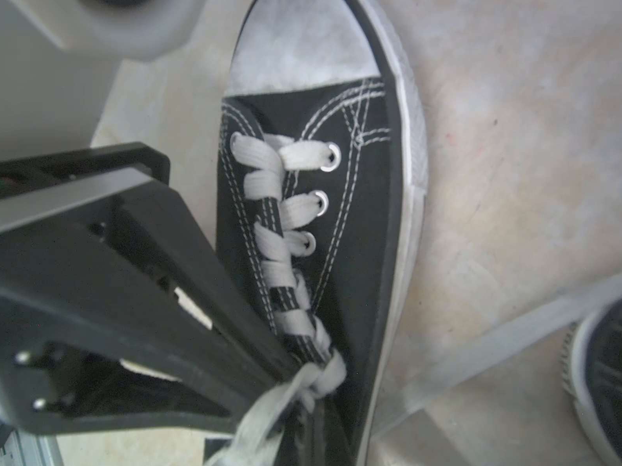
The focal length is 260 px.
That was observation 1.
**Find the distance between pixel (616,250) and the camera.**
approximately 8.0 centimetres

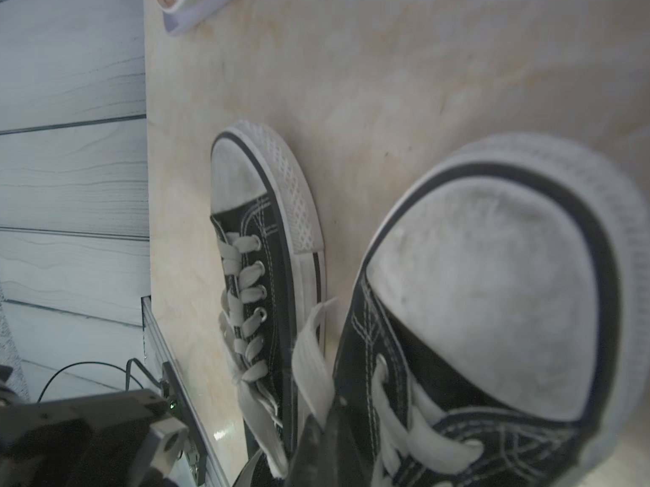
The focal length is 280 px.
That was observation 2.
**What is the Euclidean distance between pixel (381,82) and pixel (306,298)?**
approximately 10.8 centimetres

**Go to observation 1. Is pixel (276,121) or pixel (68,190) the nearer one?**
pixel (68,190)

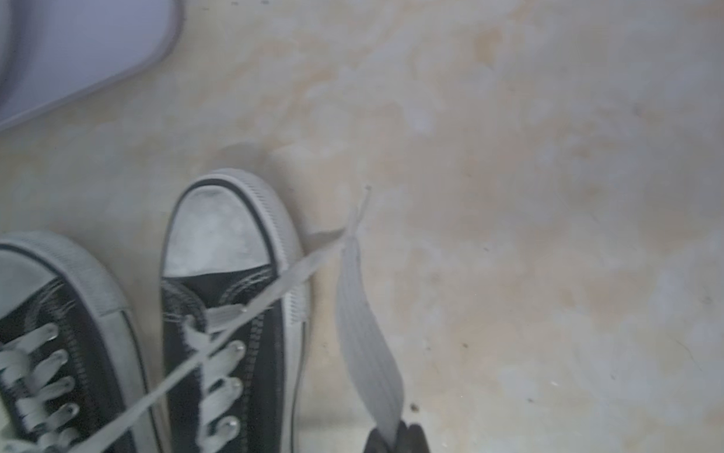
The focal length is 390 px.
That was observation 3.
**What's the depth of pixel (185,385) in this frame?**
approximately 21.1 centimetres

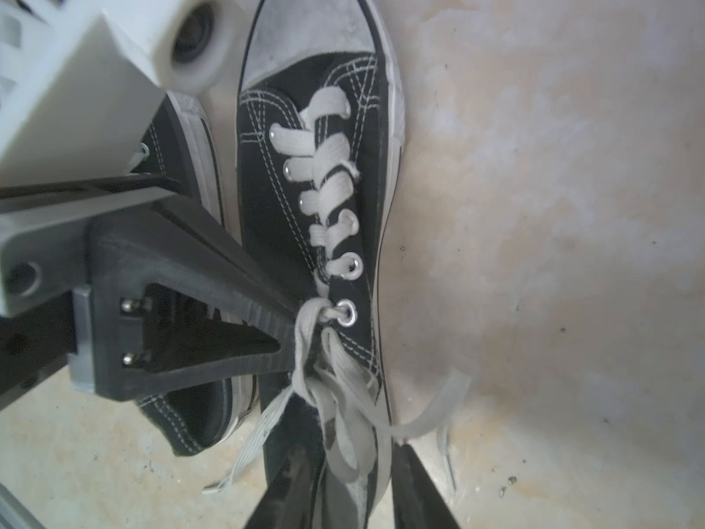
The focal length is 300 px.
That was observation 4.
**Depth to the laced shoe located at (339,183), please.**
approximately 11.3 centimetres

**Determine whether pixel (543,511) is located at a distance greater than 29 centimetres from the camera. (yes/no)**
no

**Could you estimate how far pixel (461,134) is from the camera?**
approximately 14.8 centimetres

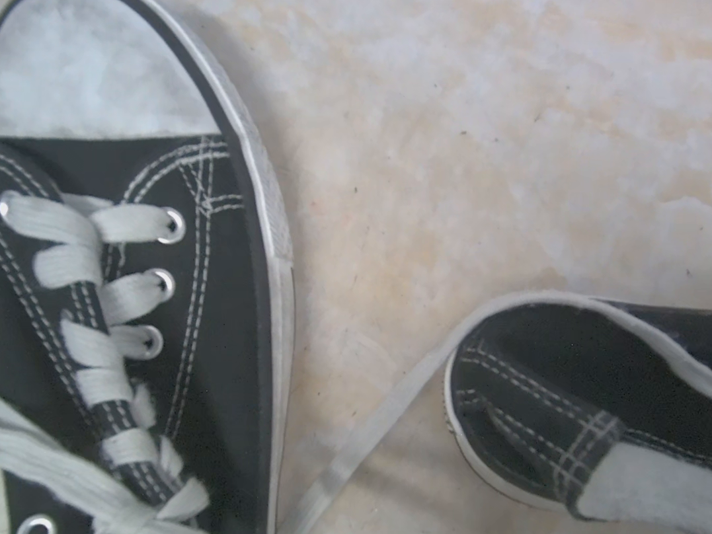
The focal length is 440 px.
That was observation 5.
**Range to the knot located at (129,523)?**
approximately 10.0 centimetres

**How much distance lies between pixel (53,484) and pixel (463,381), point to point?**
approximately 10.8 centimetres

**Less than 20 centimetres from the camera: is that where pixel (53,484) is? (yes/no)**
yes

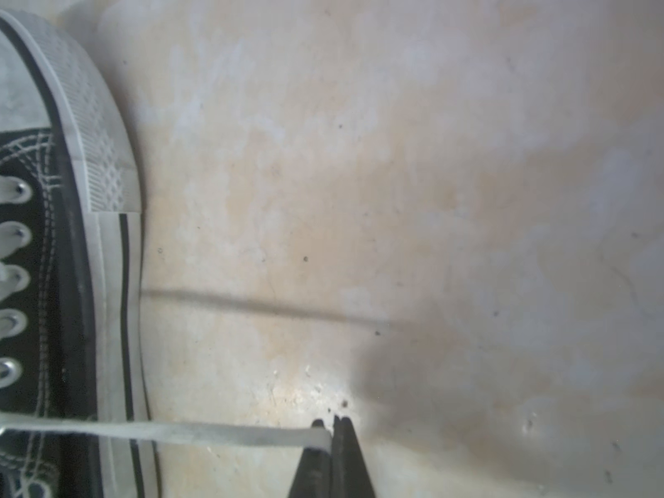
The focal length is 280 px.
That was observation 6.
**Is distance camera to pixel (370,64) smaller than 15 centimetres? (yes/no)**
yes

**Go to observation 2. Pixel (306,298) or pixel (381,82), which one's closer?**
pixel (381,82)

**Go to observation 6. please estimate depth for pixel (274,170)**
approximately 11.3 centimetres

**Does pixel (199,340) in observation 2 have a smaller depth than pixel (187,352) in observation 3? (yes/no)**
no

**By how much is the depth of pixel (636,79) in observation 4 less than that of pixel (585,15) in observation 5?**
5.5 centimetres

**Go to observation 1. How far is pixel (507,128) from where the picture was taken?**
approximately 9.7 centimetres

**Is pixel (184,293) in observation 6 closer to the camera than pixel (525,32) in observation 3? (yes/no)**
yes

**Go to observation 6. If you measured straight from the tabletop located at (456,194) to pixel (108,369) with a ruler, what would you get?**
approximately 16.2 centimetres

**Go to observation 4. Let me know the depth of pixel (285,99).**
approximately 13.1 centimetres

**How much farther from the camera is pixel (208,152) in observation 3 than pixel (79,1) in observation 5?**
12.5 centimetres

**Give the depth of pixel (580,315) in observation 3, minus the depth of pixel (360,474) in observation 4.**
8.4 centimetres

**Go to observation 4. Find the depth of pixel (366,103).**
approximately 11.9 centimetres

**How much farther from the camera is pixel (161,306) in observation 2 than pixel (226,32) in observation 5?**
36.2 centimetres

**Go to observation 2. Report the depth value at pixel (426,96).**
approximately 11.8 centimetres

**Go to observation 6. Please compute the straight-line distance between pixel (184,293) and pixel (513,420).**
approximately 14.1 centimetres

